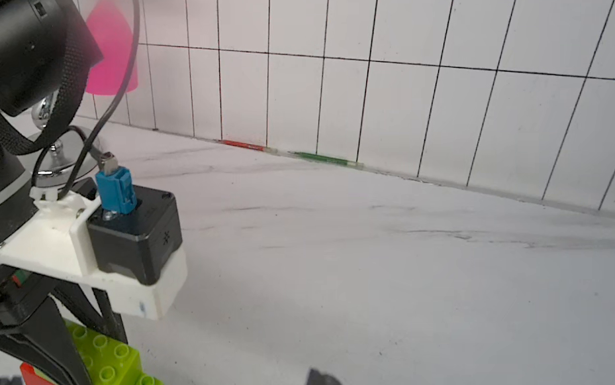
Q1. Tell me the distance between the camera and the spot at (455, 226).
[a] 1082 mm [b] 314 mm [c] 583 mm [d] 2009 mm
A1. [c] 583 mm

Q2. How far apart, point to point, are the spot at (337, 87) and the spot at (370, 63)?
[a] 52 mm [b] 77 mm
A2. [a] 52 mm

Q3. Estimate the distance from the camera to the spot at (337, 339).
[a] 105 mm [b] 216 mm [c] 51 mm [d] 444 mm
A3. [d] 444 mm

Q4. Find out if the spot at (370, 63) is farther than 1000 mm from the camera
[a] No [b] Yes
A4. [a] No

